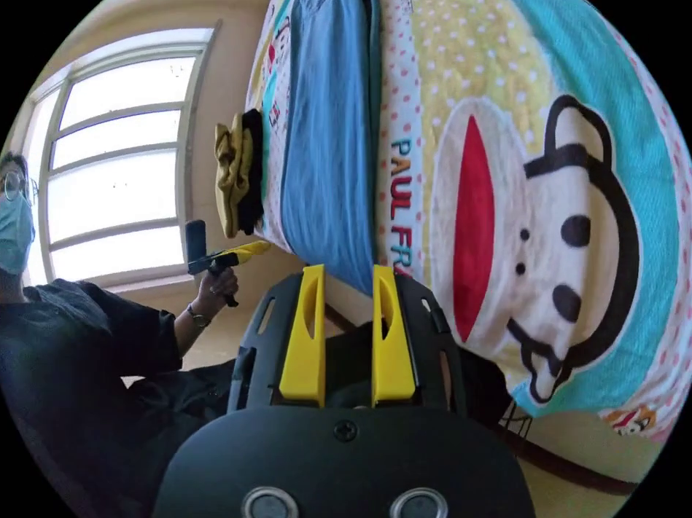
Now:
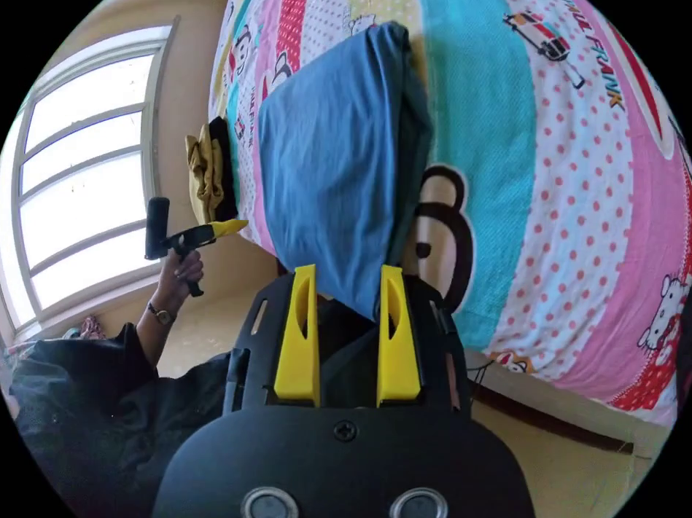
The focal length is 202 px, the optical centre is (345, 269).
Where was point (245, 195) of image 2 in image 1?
[271, 188]
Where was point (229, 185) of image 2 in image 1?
[256, 179]
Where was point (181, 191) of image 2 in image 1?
[209, 190]
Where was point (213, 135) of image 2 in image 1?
[245, 125]
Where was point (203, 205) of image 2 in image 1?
[223, 196]
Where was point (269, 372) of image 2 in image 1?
on the gripper
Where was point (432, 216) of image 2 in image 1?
[572, 165]
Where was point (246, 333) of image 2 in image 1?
on the gripper
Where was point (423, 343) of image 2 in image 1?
on the gripper
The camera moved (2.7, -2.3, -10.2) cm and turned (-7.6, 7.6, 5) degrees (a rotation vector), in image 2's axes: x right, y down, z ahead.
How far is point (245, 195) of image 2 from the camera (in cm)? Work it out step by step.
In image 1: (271, 188)
Lens distortion: too large to triangulate
Depth by eye ≈ 44.9 cm
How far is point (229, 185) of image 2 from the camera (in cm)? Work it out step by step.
In image 1: (256, 179)
Lens distortion: too large to triangulate
Depth by eye ≈ 49.0 cm
